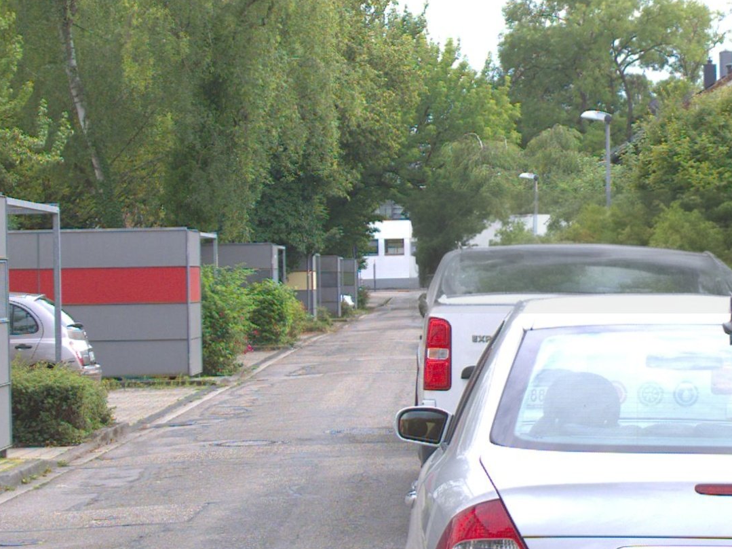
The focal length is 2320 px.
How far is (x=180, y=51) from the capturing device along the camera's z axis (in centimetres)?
4949

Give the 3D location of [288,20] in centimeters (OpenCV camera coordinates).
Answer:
(-166, -543, 5012)

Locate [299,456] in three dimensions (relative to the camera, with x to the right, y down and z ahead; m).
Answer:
(-0.57, 1.55, 19.98)

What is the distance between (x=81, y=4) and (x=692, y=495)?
46392 mm

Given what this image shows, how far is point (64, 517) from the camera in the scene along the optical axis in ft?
51.2

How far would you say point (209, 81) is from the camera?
48701mm

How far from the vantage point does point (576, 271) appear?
1306 centimetres

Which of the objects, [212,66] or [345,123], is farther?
[345,123]

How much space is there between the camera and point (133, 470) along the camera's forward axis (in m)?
19.5

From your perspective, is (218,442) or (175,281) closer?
(218,442)

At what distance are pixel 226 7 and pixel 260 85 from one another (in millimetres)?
1846

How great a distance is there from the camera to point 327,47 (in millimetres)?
52050

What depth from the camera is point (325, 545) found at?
13158 millimetres

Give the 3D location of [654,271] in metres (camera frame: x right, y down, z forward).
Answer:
(1.62, -0.02, 13.04)

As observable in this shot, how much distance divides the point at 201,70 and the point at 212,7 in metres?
1.92

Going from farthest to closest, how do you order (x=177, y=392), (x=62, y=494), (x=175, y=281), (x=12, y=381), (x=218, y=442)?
1. (x=175, y=281)
2. (x=177, y=392)
3. (x=218, y=442)
4. (x=12, y=381)
5. (x=62, y=494)

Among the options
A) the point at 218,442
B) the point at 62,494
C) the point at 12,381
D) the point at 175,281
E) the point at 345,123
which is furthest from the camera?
the point at 345,123

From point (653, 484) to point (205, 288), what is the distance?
29.9 metres

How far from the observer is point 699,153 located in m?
34.8

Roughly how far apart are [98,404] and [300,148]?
31.0 m

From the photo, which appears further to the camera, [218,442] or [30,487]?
[218,442]

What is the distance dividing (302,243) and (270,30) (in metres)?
7.81

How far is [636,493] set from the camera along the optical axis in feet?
17.4
